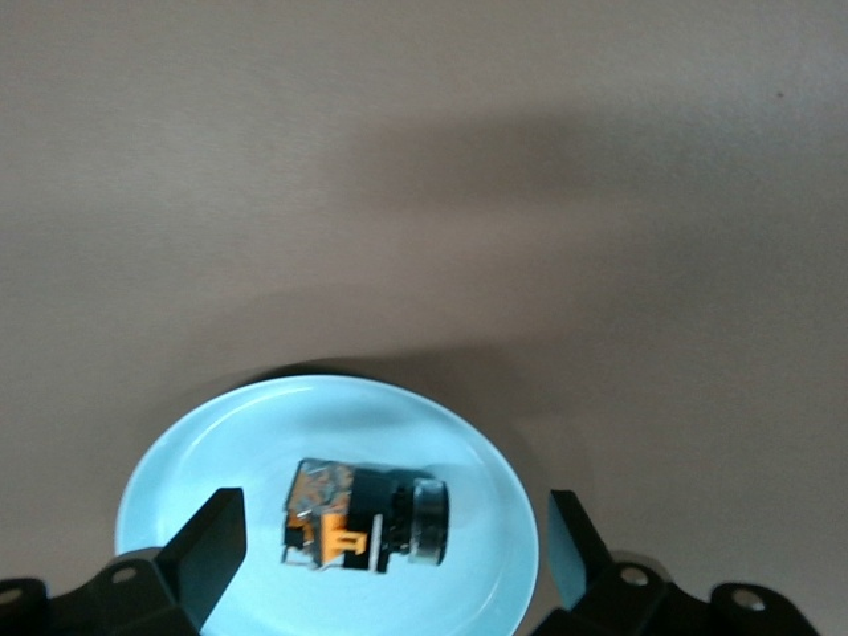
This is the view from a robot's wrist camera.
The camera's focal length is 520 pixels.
Question: Are the jaws nearer the orange switch at (x=367, y=518) or the light blue plate at (x=200, y=469)?
Answer: The orange switch.

